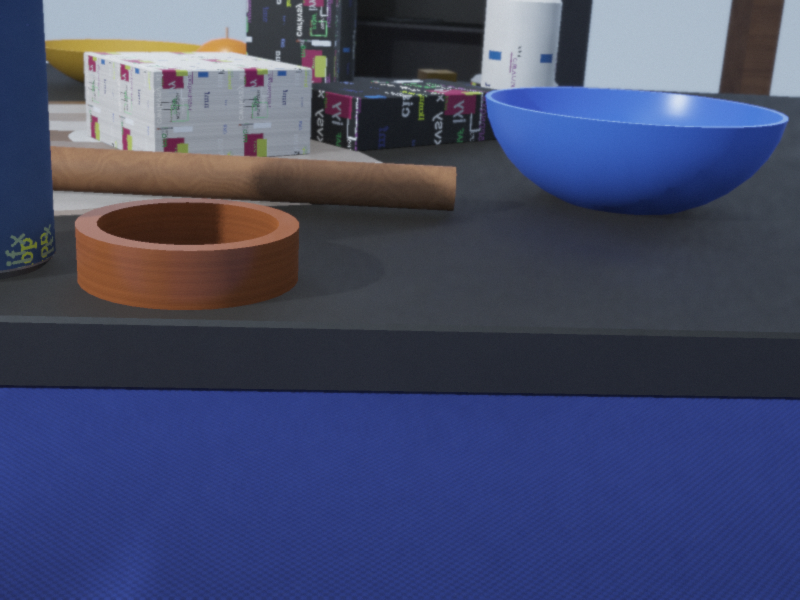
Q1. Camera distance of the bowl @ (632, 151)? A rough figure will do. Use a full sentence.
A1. In camera coordinates, the bowl @ (632, 151) has a depth of 55 centimetres.

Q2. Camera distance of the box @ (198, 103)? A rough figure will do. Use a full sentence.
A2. In camera coordinates, the box @ (198, 103) has a depth of 68 centimetres.

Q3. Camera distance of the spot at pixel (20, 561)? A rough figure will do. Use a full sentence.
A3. In camera coordinates, the spot at pixel (20, 561) has a depth of 155 centimetres.

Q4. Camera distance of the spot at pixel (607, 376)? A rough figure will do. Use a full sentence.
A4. In camera coordinates, the spot at pixel (607, 376) has a depth of 41 centimetres.

